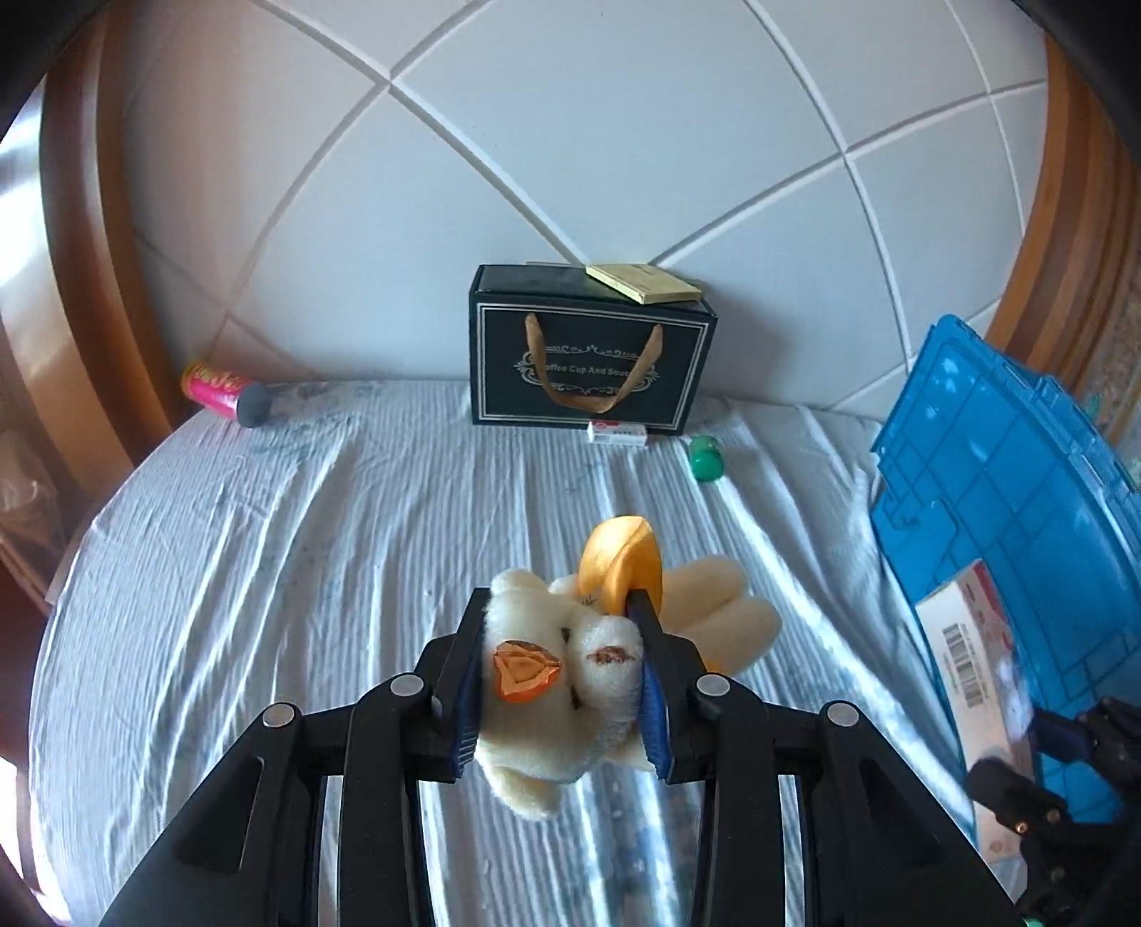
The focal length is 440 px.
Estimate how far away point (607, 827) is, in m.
0.258
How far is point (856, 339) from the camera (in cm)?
60.0
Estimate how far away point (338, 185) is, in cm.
41.3
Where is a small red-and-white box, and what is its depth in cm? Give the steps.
Position in the image: (619, 432)
Edge pixels: (586, 431), (647, 436)
Apparent size = √((647 − 586)² + (436 − 431)²) = 61 px
Physical size ≈ 7.8 cm
Depth = focal length × physical size / apparent size = 440 × 7.8 / 61 = 56.3 cm
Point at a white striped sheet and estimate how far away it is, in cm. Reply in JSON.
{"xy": [286, 571], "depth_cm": 37.7}
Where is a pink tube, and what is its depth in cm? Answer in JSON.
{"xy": [223, 383], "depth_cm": 48.7}
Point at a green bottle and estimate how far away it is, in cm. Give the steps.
Position in the image: (707, 458)
Edge pixels: (699, 435), (711, 481)
Apparent size = √((711 − 699)² + (481 − 435)²) = 48 px
Physical size ≈ 5.9 cm
Depth = focal length × physical size / apparent size = 440 × 5.9 / 48 = 54.1 cm
